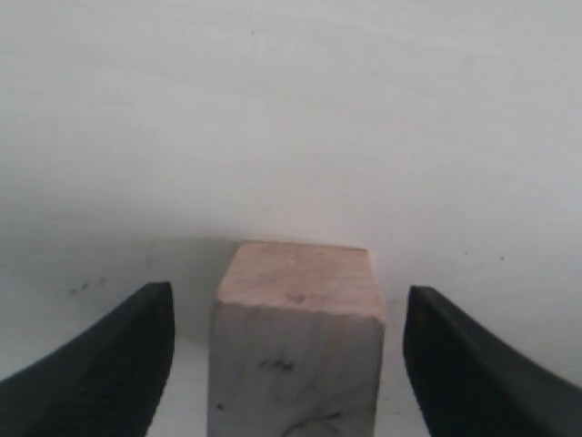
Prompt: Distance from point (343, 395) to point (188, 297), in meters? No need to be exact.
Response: 0.06 meters

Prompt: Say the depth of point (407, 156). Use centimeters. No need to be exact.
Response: 13 centimeters

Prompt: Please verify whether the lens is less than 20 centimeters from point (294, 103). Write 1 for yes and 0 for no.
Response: 1

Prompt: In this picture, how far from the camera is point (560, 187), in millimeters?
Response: 126 millimeters

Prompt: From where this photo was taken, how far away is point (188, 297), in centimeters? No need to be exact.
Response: 14 centimeters

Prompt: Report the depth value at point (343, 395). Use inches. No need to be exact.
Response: 4 inches

